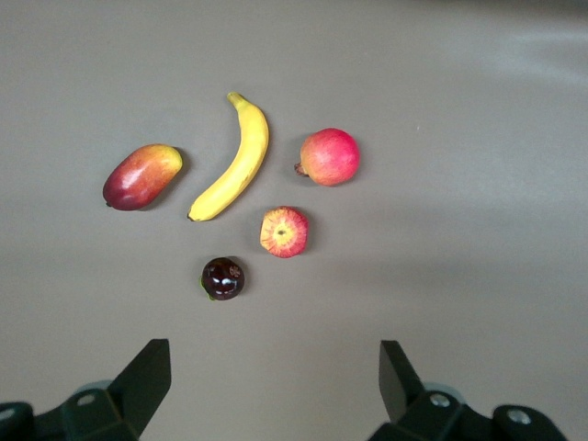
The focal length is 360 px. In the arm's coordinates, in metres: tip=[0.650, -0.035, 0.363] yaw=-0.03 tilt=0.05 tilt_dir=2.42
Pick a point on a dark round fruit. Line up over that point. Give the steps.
Dark round fruit: pixel (223, 276)
Where the gripper would land: (300, 252)
Offset right in the image ~ -0.105 m
Offset up in the image ~ -0.024 m
Image right, in the arm's axes = (cos(yaw), sin(yaw)) = (cos(-0.03), sin(-0.03)) = (1.000, -0.030)
Image up, in the arm's axes = (-sin(yaw), cos(yaw)) = (0.030, 1.000)
Move = offset right * image right + offset up * image up = -0.105 * (1.000, -0.030) + (-0.024) * (0.030, 1.000) = (-0.106, -0.021) m
Goal = tip + move = (0.650, -0.035) + (-0.106, -0.021) = (0.544, -0.056) m
Length of the move = sqrt((-0.106)**2 + (-0.021)**2) = 0.108 m
Lined up already (within 0.02 m)? 0.108 >= 0.02, so no
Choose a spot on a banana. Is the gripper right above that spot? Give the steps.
Banana: pixel (223, 192)
Where the gripper would land: (300, 252)
Offset right in the image ~ -0.103 m
Offset up in the image ~ 0.090 m
Image right, in the arm's axes = (cos(yaw), sin(yaw)) = (cos(-0.03), sin(-0.03)) = (1.000, -0.030)
Image up, in the arm's axes = (-sin(yaw), cos(yaw)) = (0.030, 1.000)
Move = offset right * image right + offset up * image up = -0.103 * (1.000, -0.030) + 0.090 * (0.030, 1.000) = (-0.100, 0.093) m
Goal = tip + move = (0.650, -0.035) + (-0.100, 0.093) = (0.550, 0.058) m
Length of the move = sqrt((-0.100)**2 + 0.093**2) = 0.137 m
Lined up (within 0.02 m)? 0.137 >= 0.02, so no
